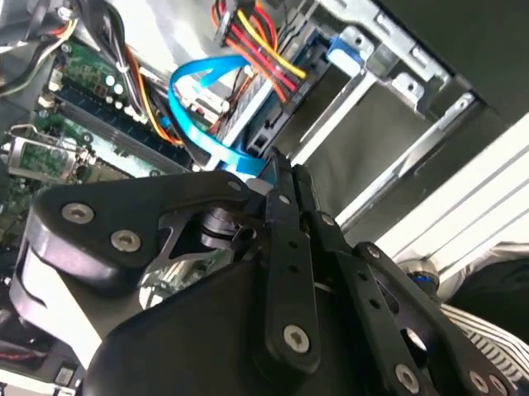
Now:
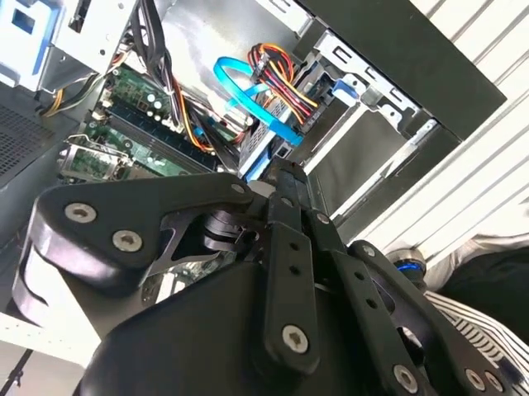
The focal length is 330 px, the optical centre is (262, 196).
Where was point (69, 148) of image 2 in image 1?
[13, 141]
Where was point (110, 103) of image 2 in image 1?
[58, 86]
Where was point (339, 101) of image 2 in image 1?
[336, 69]
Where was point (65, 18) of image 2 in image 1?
out of view
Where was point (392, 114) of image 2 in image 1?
[410, 87]
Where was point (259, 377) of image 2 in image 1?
on the gripper
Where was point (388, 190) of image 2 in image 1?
[404, 194]
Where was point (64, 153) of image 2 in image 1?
[6, 147]
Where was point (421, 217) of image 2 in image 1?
[435, 223]
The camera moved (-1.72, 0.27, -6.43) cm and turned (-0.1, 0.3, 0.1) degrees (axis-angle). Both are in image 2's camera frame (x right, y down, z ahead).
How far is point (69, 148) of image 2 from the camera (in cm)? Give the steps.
Same point in image 1: (13, 141)
Lens distortion: small
Corrected for the turn = (13, 141) rotated by (0.1, -0.3, -0.1) degrees = (10, 141)
Shift in x = 10 − 69 = -59 px
Pixels from centre = 10 − 262 = -252 px
Depth = (focal length × move right − pixels from centre × move ahead) ÷ shift = (330 × (-1.72) − (-252) × (-6.43)) ÷ (-59) = (-567.6 − 1620.36) ÷ (-59) = -2187.96 ÷ (-59) = 37.1 cm
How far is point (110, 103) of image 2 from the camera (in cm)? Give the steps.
Same point in image 1: (58, 86)
Lens distortion: small
Corrected for the turn = (58, 86) rotated by (0.1, -0.3, -0.1) degrees = (55, 85)
Shift in x = 55 − 110 = -55 px
Pixels from centre = 55 − 262 = -207 px
Depth = (focal length × move right − pixels from centre × move ahead) ÷ shift = (330 × (-1.72) − (-207) × (-6.43)) ÷ (-55) = (-567.6 − 1331.01) ÷ (-55) = -1898.61 ÷ (-55) = 34.5 cm
